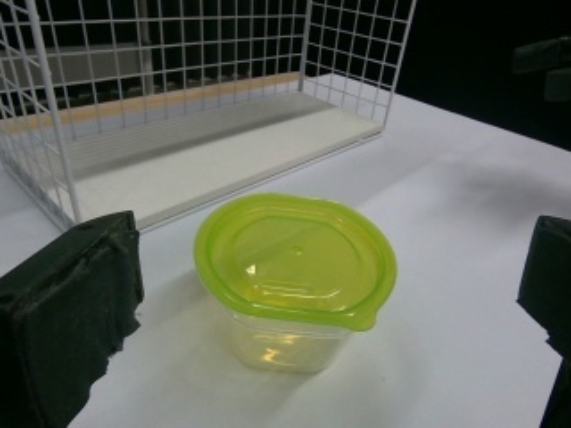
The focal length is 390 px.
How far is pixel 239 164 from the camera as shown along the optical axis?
37.8cm

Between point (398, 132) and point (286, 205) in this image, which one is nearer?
point (286, 205)

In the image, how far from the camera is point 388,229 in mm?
339

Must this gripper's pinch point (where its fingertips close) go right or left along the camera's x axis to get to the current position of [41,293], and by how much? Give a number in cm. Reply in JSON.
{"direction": "left", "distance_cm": 5.0}

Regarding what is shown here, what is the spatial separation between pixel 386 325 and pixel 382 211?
0.457ft

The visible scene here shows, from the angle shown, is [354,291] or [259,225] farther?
[259,225]

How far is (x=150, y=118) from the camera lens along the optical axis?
44.6 cm

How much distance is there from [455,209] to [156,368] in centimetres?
30.6

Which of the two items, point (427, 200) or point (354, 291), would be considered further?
point (427, 200)

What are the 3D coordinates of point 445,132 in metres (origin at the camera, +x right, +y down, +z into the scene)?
(0.234, -0.119, 0.562)

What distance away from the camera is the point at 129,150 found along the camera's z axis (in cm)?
37.5

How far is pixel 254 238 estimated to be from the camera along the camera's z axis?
0.212m

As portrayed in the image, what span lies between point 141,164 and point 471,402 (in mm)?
312

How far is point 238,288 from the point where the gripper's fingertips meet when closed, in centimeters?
7.6

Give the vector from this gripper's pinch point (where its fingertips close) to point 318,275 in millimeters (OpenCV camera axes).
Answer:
(4, 23, 79)

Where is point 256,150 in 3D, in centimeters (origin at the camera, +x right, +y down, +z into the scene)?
(-3.1, -6.6, 40.7)

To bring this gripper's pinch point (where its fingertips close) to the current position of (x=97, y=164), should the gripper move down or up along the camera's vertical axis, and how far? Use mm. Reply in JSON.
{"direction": "up", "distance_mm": 51}

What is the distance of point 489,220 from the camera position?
36.9cm

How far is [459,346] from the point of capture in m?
0.239

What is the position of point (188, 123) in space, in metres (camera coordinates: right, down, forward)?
(-0.110, -0.103, 0.443)

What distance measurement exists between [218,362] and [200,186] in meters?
0.167

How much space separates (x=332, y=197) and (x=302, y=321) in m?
0.221

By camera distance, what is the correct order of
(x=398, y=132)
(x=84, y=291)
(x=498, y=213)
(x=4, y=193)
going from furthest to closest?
(x=398, y=132) → (x=498, y=213) → (x=4, y=193) → (x=84, y=291)

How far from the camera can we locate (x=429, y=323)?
0.829 ft

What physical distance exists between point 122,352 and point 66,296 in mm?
168

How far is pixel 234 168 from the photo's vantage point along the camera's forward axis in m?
0.370

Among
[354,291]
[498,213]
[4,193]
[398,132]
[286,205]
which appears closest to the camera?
[354,291]
